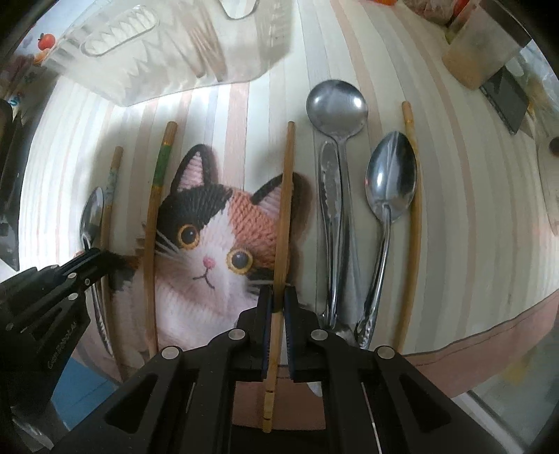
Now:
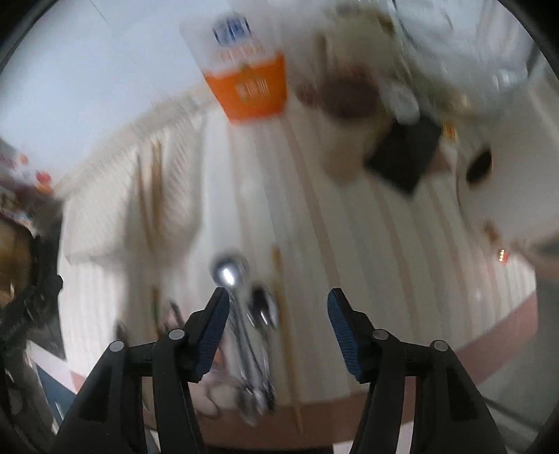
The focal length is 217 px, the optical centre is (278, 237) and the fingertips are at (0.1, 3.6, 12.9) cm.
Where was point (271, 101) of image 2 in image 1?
out of view
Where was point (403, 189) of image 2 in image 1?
[509, 124]
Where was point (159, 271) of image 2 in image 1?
[192, 99]
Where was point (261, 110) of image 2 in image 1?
out of view
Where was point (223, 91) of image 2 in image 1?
out of view
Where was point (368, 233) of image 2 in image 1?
[490, 142]
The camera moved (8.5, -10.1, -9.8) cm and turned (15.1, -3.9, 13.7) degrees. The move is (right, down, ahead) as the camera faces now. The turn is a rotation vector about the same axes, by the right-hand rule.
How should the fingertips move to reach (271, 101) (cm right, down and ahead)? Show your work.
Same point in image 1: out of view, so can't triangulate
Estimated depth ≈ 26.3 cm
Right of the camera ≈ -1.0 cm
Down from the camera ≈ -19.3 cm
Offset = (right, down, depth) − fingertips = (-1.0, -19.3, 26.3) − (0.1, 3.6, 12.9) = (-1.1, -22.9, 13.4) cm
Between the fingers? no
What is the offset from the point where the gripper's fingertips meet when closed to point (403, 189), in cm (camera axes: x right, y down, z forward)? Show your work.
Same point in image 1: (509, 124)
Lens distortion: too large to triangulate
Estimated depth ≈ 22.0 cm
Right of the camera ≈ 14.6 cm
Down from the camera ≈ -5.8 cm
Offset = (right, down, depth) − fingertips = (14.6, -5.8, 22.0) − (0.1, 3.6, 12.9) = (14.5, -9.4, 9.1) cm
Between the fingers? no
